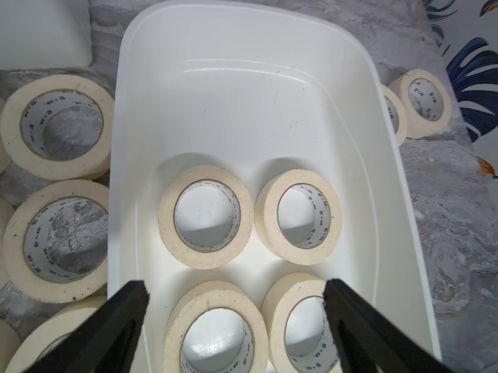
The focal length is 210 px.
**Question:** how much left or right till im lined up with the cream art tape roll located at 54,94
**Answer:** The side offset from the fingertips to the cream art tape roll located at 54,94 works out to 20.9 centimetres left.

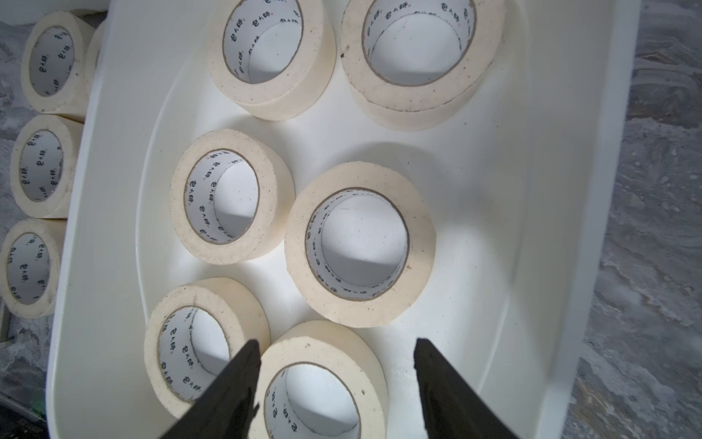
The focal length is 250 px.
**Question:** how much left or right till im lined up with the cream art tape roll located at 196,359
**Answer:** The side offset from the fingertips to the cream art tape roll located at 196,359 works out to 15.4 centimetres left.

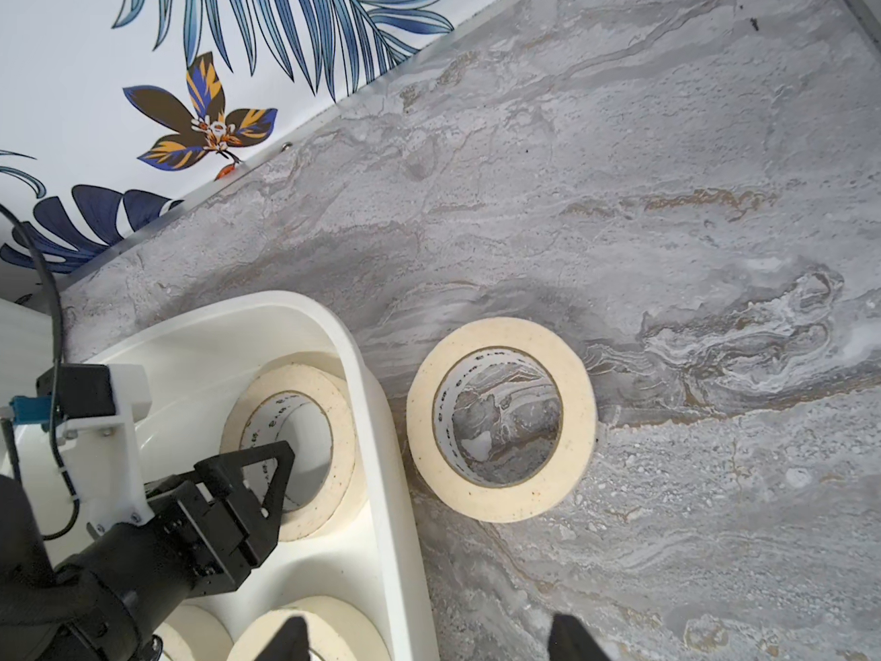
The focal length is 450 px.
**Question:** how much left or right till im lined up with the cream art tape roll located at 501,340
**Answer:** The side offset from the fingertips to the cream art tape roll located at 501,340 works out to 4.0 centimetres right.

